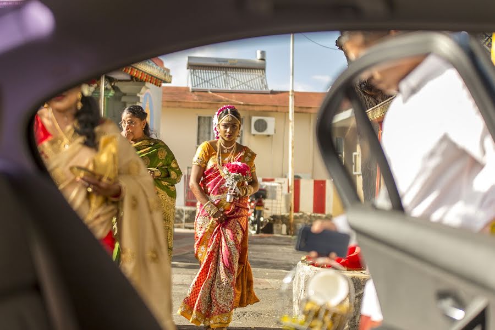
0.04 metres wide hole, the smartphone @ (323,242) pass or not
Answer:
No
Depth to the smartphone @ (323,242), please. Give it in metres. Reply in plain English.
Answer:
It's 2.81 metres away.
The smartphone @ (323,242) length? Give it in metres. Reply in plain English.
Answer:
It measures roughly 0.15 metres.
